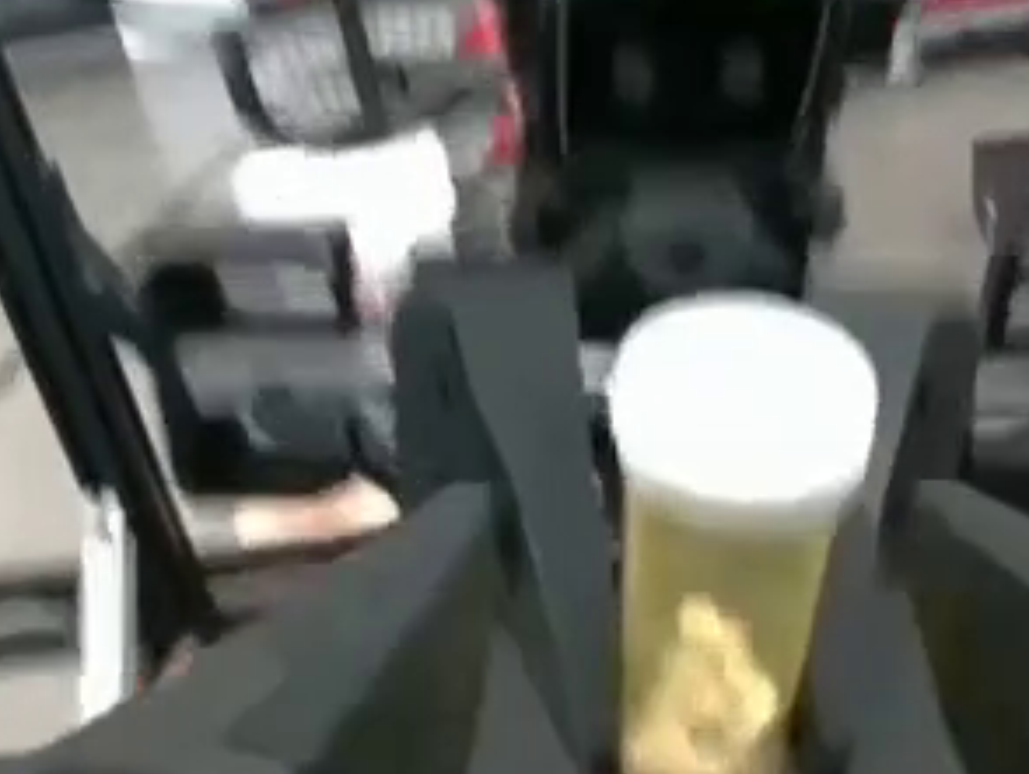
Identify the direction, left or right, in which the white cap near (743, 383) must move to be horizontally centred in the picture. Left.
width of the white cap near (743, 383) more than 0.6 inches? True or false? True.
